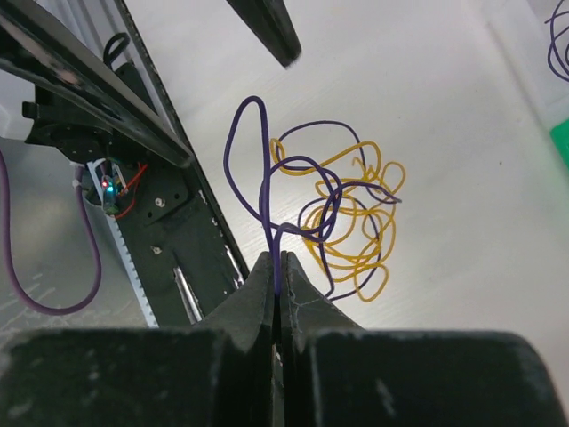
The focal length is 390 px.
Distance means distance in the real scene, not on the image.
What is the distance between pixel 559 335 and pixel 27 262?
1.936ft

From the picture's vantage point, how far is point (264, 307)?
0.090m

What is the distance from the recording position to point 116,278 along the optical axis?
0.448 metres

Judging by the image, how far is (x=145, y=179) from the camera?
0.439 metres

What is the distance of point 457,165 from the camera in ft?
1.114

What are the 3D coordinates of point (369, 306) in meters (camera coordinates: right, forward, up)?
(0.078, 0.352, -0.085)

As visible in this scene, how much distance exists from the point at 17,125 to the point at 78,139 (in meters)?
0.045

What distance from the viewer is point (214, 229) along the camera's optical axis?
412mm

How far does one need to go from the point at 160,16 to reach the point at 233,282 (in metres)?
0.336

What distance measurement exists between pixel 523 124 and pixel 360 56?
159 millimetres

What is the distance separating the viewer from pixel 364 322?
1.155ft

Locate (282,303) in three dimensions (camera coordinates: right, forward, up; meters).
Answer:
(-0.001, 0.094, -0.022)

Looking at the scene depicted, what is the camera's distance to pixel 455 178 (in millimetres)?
339

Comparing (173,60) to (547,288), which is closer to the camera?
(547,288)

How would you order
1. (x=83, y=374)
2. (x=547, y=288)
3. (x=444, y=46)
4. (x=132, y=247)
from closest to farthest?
(x=83, y=374) → (x=547, y=288) → (x=444, y=46) → (x=132, y=247)

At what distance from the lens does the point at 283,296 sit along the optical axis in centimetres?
9.8

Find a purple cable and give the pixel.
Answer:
(249, 142)

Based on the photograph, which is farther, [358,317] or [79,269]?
[79,269]
